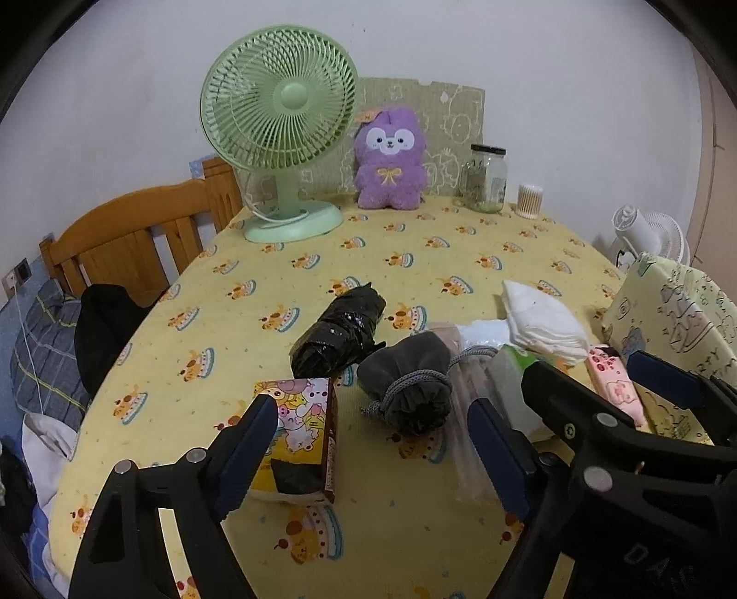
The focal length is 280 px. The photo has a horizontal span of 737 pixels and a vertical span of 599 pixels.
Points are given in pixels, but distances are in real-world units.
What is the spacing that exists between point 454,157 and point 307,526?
2.203 ft

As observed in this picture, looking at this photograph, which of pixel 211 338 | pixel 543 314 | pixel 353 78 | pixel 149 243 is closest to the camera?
pixel 543 314

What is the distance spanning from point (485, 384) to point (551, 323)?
0.083 meters

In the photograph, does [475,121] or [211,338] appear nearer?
[211,338]

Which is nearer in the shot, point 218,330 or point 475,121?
point 218,330

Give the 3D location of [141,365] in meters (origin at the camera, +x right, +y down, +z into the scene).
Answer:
(-0.218, 0.041, 0.201)

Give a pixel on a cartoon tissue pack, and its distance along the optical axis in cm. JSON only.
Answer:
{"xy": [300, 438], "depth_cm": 13.7}

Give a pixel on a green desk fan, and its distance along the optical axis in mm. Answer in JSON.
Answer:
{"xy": [281, 152], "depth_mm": 296}

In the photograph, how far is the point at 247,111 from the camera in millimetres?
236

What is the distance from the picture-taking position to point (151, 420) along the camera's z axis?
15.9 centimetres

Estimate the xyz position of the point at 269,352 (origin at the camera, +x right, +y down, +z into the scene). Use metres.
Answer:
(-0.082, 0.024, 0.219)

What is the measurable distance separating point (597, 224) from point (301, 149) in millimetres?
843

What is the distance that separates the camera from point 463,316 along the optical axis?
0.823 ft

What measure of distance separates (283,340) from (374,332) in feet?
0.251

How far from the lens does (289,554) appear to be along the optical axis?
0.338 feet

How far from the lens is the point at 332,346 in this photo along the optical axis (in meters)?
0.166

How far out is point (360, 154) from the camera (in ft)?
1.576

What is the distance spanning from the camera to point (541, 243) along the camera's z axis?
1.297ft

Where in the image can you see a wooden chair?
[129,240]

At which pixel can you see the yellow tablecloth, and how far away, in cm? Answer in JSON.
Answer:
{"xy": [277, 295], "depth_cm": 28.4}

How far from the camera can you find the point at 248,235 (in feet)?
1.379

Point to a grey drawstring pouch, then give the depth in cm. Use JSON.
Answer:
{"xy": [410, 387], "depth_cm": 14.7}
